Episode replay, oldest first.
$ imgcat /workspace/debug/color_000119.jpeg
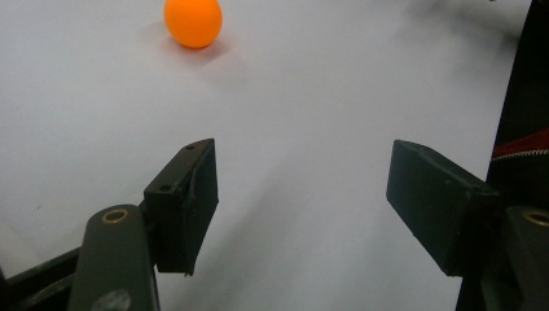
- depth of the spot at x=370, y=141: 0.191 m
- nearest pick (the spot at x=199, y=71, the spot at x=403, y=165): The spot at x=403, y=165
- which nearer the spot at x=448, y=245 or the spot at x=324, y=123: The spot at x=448, y=245
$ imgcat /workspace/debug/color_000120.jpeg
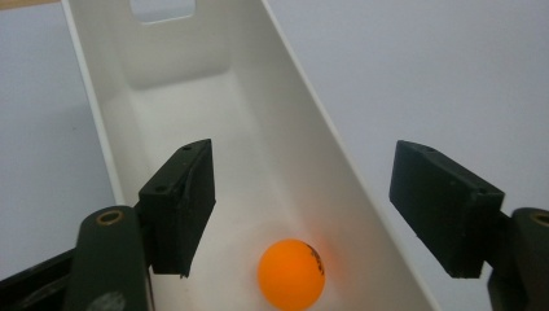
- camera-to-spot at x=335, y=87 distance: 0.268 m
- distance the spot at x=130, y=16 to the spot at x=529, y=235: 0.219 m
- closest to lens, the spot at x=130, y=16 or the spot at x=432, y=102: The spot at x=130, y=16
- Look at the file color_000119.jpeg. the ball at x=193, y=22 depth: 0.187 m
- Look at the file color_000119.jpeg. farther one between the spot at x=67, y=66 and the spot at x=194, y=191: The spot at x=67, y=66
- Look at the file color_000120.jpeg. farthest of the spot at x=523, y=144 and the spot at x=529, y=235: The spot at x=523, y=144
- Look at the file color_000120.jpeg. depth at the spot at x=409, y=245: 0.215 m
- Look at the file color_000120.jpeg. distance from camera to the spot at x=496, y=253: 0.072 m
